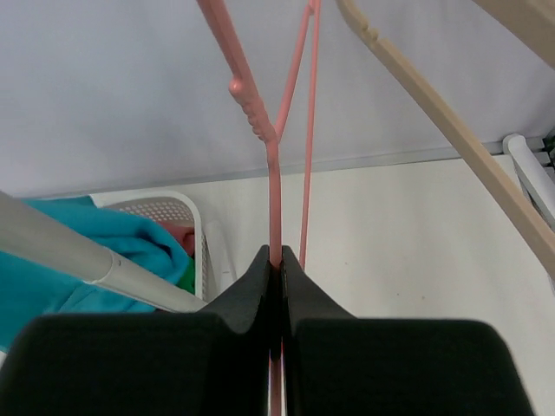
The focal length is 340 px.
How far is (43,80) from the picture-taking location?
439 millimetres

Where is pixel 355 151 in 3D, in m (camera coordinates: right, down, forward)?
(0.130, -0.104, 0.598)

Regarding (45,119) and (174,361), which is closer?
(174,361)

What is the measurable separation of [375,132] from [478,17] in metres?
0.210

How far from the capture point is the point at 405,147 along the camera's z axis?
0.592m

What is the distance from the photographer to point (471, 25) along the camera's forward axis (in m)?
0.380

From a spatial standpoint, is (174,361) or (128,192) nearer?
(174,361)

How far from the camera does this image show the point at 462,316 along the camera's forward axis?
18.87 inches

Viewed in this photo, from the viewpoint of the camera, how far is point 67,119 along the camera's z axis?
0.507 metres

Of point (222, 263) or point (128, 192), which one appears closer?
point (222, 263)

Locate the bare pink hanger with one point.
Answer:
[274, 191]

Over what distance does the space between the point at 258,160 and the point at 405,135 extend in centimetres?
25.8

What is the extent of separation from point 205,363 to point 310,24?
409 mm

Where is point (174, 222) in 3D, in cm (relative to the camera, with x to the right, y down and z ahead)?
(-18.4, 2.0, 58.5)

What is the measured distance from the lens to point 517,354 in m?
0.450

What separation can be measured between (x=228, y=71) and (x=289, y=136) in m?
0.161

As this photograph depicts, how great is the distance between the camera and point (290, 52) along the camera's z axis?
0.408 m

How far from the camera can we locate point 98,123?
0.516 m
